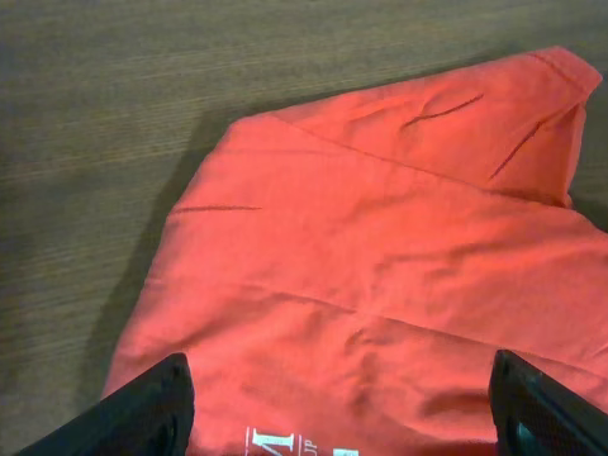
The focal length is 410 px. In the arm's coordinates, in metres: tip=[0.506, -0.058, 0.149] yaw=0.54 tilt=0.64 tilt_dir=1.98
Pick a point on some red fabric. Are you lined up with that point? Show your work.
Red fabric: at (381, 251)
Spot straight below the gripper: (318, 329)
Offset right in the image ≈ 0.039 m
Offset up in the image ≈ 0.048 m
Image right, in the arm's axes = (cos(yaw), sin(yaw)) = (cos(0.54), sin(0.54)) = (0.858, 0.514)
Image up, in the arm's axes = (-sin(yaw), cos(yaw)) = (-0.514, 0.858)
Move = offset right · image right + offset up · image up = 0.039 · (0.858, 0.514) + 0.048 · (-0.514, 0.858) = (0.009, 0.061) m
Goal = tip + move = (0.506, -0.058) + (0.009, 0.061) = (0.515, 0.003) m
Length of the move = √(0.009² + 0.061²) = 0.062 m
Lined up (within 0.02 m)? 0.062 ≥ 0.02, so no
